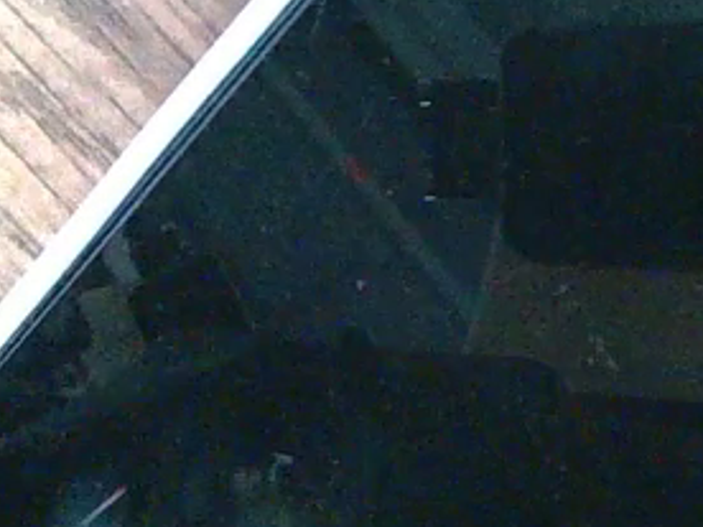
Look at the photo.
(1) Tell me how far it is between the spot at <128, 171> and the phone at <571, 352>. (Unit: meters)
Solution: 0.045 m.
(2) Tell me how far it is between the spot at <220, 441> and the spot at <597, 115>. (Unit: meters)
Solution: 0.047 m.
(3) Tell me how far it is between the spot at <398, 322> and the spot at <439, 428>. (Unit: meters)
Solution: 0.011 m.
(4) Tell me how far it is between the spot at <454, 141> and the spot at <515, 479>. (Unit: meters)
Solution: 0.032 m.
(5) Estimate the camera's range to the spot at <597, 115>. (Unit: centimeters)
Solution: 8.7 cm.
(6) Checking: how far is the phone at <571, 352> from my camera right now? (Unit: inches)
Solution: 3.6 in.
